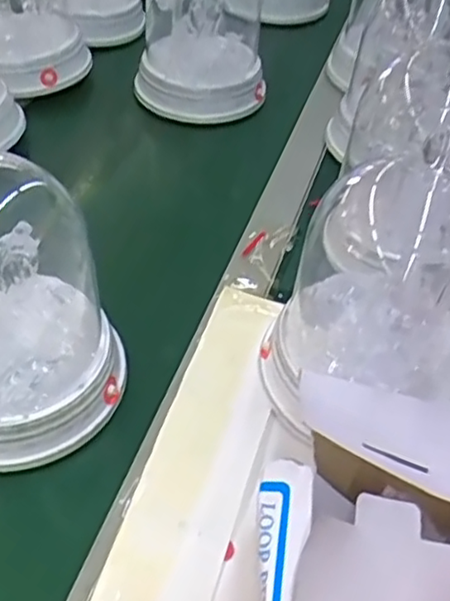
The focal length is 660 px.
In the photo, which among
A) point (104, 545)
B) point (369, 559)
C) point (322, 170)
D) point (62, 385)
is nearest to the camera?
point (369, 559)

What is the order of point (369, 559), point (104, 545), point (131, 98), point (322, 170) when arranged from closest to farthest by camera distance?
point (369, 559)
point (104, 545)
point (322, 170)
point (131, 98)

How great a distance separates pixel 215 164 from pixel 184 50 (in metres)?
0.14

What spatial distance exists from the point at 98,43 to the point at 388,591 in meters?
0.67

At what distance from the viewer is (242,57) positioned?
758 mm

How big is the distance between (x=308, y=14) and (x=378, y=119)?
1.447 feet

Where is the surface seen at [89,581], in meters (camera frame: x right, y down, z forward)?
(-0.077, 0.161, 0.376)

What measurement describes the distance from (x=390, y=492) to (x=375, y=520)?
0.73 inches

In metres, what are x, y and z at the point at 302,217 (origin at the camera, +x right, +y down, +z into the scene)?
(0.072, -0.077, 0.616)

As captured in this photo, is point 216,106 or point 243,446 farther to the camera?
point 216,106

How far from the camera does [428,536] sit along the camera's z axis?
350 mm

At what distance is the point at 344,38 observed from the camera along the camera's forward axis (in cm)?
77.5

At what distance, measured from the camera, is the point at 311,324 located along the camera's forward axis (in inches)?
19.19

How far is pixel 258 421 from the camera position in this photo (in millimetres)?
464

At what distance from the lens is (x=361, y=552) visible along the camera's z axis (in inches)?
12.90

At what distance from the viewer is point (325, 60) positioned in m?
0.83

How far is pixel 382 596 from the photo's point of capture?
32.2cm

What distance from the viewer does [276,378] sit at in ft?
1.51

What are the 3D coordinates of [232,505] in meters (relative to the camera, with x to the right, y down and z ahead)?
(0.004, 0.128, 0.414)

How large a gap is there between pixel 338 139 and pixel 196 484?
0.40 m

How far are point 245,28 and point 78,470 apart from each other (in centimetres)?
51.2

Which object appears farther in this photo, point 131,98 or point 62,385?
point 131,98

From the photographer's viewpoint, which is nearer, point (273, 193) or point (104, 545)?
point (104, 545)
